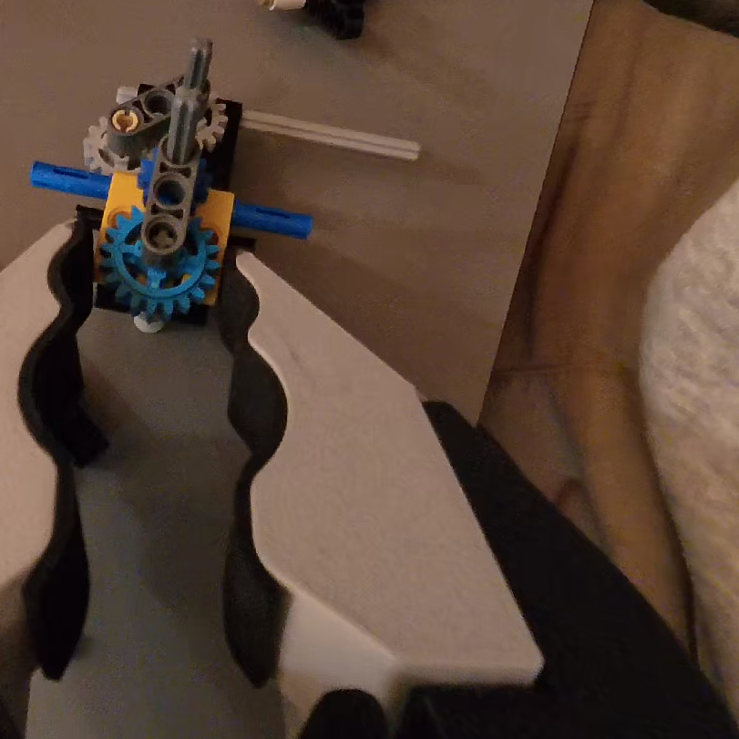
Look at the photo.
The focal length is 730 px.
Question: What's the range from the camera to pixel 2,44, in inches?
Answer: 6.3 inches.

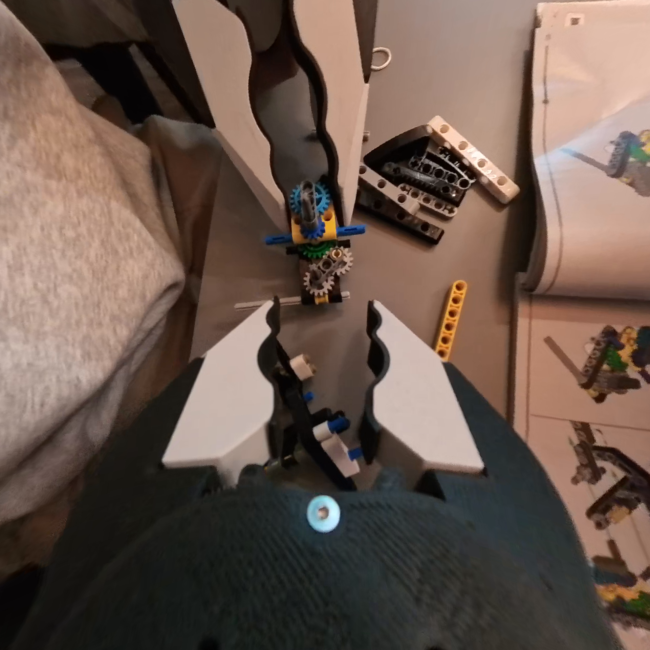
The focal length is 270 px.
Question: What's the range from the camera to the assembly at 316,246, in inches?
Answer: 6.1 inches.

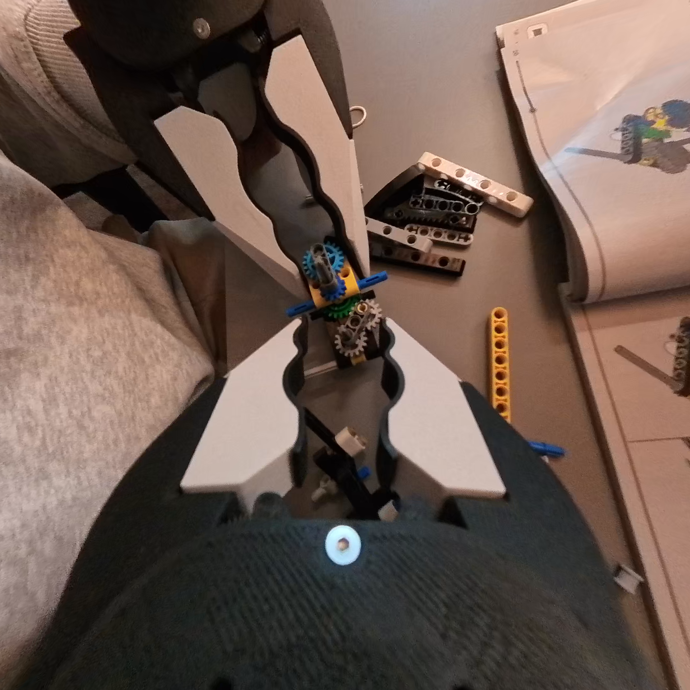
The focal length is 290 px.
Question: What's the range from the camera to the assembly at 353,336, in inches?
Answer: 5.7 inches.

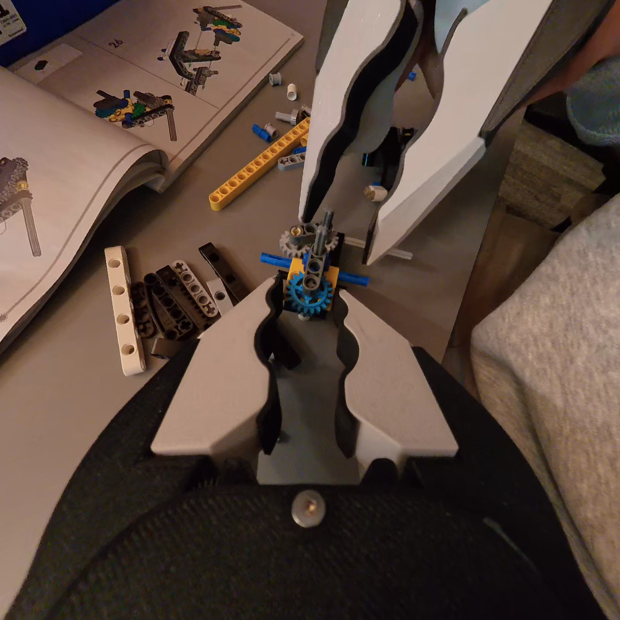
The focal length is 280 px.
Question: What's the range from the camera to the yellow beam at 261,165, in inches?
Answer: 7.6 inches.

